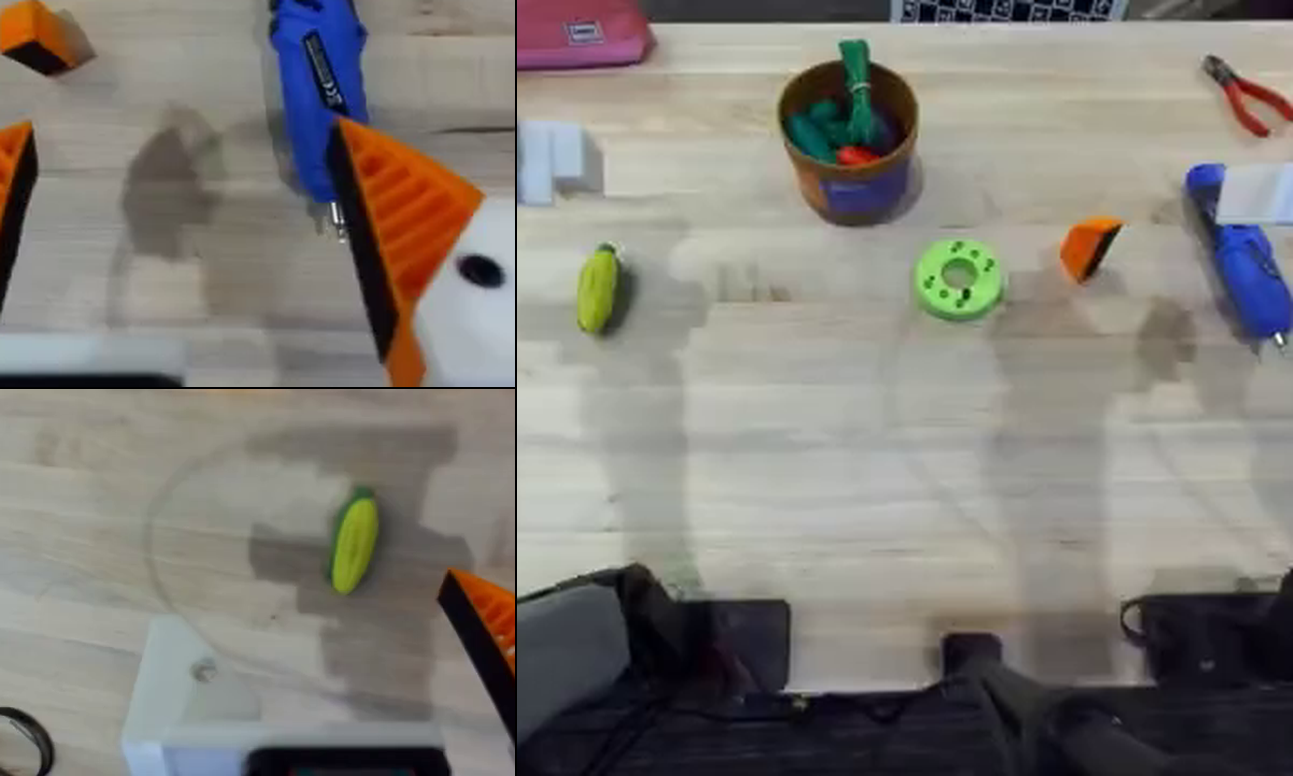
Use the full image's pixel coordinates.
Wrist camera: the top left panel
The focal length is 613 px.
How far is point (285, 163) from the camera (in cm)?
38.2
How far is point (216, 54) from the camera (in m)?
0.392
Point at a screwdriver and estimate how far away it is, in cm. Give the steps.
Position in the image: (308, 15)
Edges: (273, 49), (366, 33)
Apparent size = √((366 − 273)² + (49 − 33)²) = 94 px
Actual size ≈ 5.5 cm
Depth = focal length × actual size / apparent size = 613 × 5.5 / 94 = 35.9 cm
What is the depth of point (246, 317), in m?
0.375
